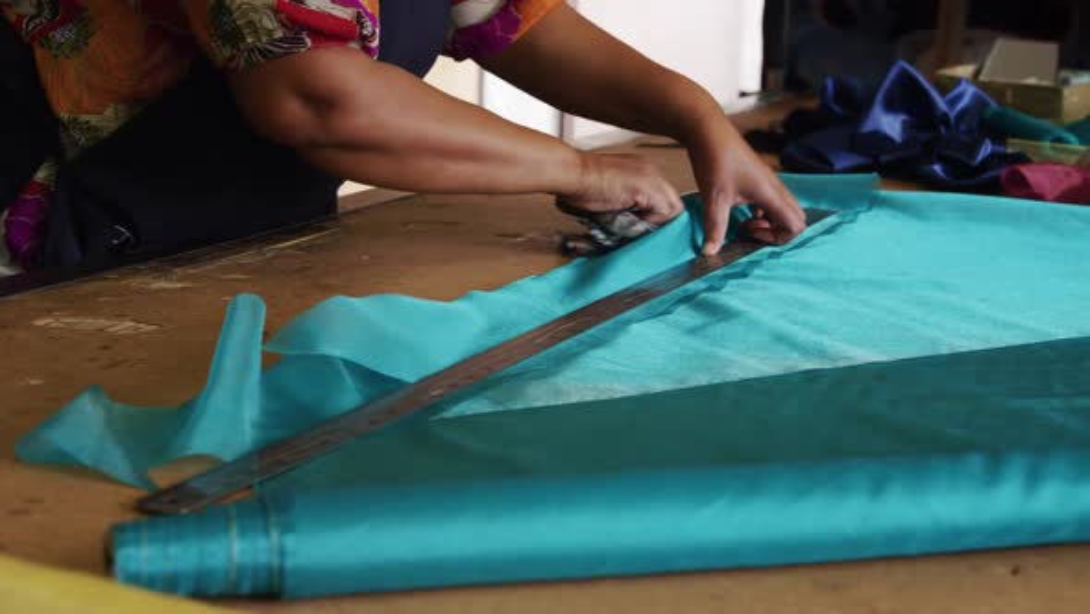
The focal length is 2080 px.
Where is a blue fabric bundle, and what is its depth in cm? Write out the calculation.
Position in the image: (900, 134)
Edges: (786, 124), (1026, 158)
Size in the image = √((1026 - 786)² + (158 - 124)²) = 242 px
Physical size ≈ 27.8 cm
Distance from the camera = focal length × physical size / size in the image = 2080 × 27.8 / 242 = 238.9 cm
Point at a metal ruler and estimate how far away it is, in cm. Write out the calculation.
Position in the image: (431, 387)
Edges: (143, 509), (824, 215)
Size in the image = √((824 - 143)² + (509 - 215)²) = 742 px
Physical size ≈ 48.4 cm
Distance from the camera = focal length × physical size / size in the image = 2080 × 48.4 / 742 = 135.7 cm
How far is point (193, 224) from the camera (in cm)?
184.1
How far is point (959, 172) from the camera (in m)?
2.284
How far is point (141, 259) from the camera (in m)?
1.775
